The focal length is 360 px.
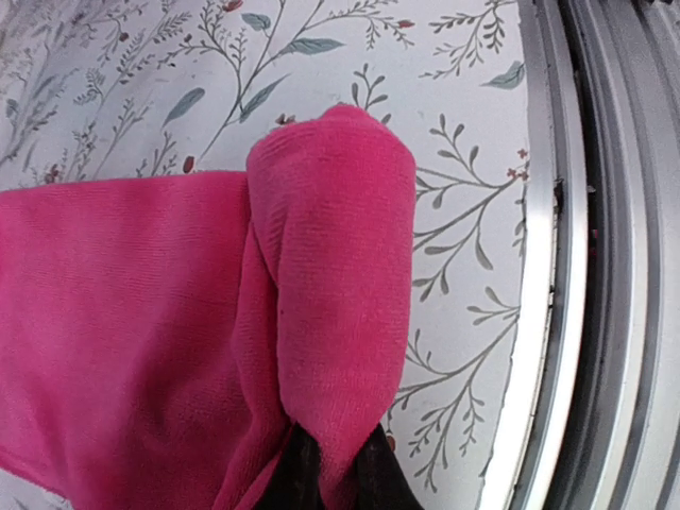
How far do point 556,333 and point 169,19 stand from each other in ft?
0.878

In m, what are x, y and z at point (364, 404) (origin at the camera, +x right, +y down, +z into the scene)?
(0.006, 0.035, 0.078)

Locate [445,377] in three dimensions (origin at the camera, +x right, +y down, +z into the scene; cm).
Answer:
(3.7, 4.3, 11.3)

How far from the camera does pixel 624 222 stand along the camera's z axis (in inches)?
4.66

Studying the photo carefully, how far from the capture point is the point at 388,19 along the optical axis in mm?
152

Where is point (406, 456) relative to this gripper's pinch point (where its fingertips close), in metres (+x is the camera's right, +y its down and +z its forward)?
(0.023, 0.018, 0.014)

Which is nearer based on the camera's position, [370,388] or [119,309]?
[370,388]

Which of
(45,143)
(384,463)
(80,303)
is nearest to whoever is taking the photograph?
(384,463)

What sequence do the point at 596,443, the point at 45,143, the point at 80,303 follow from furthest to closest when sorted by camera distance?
the point at 45,143, the point at 80,303, the point at 596,443

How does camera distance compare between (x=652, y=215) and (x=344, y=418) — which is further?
(x=652, y=215)

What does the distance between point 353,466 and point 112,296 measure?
10.8 cm

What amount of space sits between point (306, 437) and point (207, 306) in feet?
0.182

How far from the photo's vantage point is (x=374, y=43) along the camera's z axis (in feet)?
0.489

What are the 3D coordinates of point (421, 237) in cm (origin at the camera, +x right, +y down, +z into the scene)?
(3.0, -0.4, 12.5)

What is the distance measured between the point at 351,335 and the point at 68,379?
0.128 meters

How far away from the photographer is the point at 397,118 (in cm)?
13.8

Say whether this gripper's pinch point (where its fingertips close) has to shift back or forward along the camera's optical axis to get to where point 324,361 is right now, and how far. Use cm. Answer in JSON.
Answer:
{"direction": "back", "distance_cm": 1.7}

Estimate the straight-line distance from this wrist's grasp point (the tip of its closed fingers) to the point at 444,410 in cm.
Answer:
3.9

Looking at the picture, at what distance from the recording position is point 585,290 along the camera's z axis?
129 millimetres

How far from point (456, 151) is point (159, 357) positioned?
13.2 centimetres

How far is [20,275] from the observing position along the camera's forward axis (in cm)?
13.1

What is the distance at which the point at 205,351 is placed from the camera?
109 millimetres

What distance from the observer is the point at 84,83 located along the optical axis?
17.5 centimetres

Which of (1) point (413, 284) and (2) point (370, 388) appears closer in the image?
(2) point (370, 388)

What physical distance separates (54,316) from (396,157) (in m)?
0.153

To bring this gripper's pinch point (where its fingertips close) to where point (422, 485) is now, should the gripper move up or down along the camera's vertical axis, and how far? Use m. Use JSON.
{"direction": "down", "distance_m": 0.029}

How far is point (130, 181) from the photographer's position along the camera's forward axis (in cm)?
13.5
